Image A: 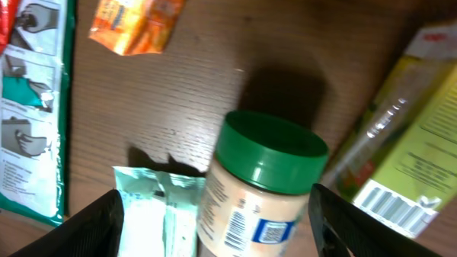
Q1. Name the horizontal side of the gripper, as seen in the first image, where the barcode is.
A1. right

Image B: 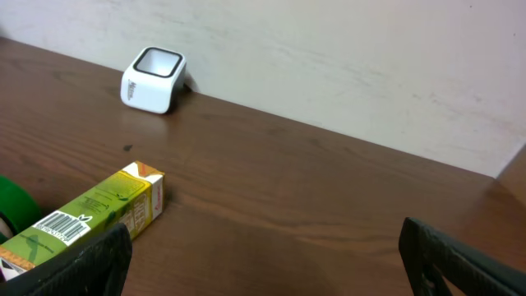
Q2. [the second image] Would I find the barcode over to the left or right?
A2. left

